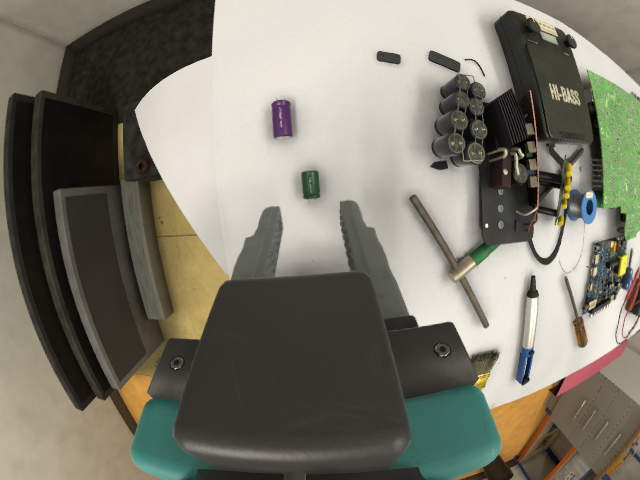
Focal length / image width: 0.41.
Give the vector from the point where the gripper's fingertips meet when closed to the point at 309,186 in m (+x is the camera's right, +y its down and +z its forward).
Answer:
(-0.003, -0.031, 0.058)

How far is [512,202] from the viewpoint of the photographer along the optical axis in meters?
0.229

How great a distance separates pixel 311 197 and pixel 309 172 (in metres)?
0.022

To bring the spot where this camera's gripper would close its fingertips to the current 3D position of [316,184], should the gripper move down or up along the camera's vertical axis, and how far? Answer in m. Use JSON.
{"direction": "up", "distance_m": 0.033}

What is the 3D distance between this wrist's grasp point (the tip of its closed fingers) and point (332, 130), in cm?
10.8

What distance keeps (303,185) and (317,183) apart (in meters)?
0.013

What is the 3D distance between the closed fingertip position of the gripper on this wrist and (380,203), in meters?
0.101

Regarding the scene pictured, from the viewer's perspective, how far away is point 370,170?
0.238 m

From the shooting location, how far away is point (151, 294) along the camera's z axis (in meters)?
0.964

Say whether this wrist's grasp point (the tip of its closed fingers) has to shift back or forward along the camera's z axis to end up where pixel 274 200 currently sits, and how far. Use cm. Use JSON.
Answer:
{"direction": "forward", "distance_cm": 7.6}

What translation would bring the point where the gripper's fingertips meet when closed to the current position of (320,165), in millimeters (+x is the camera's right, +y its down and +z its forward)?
(6, -53, 70)

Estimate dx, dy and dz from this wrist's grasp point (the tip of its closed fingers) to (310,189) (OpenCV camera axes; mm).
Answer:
(-2, -28, 58)

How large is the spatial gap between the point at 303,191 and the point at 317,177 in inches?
0.69

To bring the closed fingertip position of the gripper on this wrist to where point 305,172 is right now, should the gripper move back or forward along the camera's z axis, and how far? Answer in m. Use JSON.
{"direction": "forward", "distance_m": 0.056}

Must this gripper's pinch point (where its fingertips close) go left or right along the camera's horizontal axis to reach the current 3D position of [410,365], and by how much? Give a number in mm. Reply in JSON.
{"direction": "right", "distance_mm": 27}

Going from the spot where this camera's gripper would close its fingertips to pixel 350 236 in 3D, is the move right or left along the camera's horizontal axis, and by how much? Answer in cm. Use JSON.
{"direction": "right", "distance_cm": 2.1}

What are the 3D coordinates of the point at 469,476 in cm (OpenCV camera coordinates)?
(142.6, 225.5, 146.9)

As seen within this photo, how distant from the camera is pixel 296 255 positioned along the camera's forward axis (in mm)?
254

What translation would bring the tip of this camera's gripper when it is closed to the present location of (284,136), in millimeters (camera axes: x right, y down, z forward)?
(-25, -75, 50)

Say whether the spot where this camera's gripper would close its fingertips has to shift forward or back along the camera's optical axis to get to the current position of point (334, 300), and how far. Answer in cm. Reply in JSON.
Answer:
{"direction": "back", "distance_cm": 12.4}
